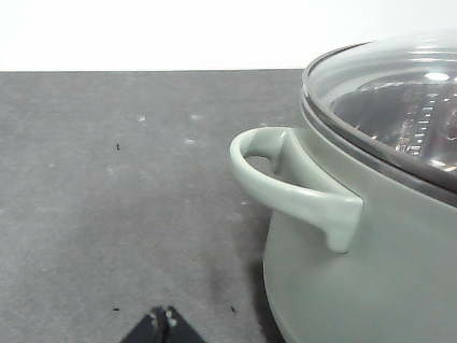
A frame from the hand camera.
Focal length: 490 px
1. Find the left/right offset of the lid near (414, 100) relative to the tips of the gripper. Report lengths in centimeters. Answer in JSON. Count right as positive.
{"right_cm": 15.6}
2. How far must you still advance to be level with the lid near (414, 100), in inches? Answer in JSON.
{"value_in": 7.8}
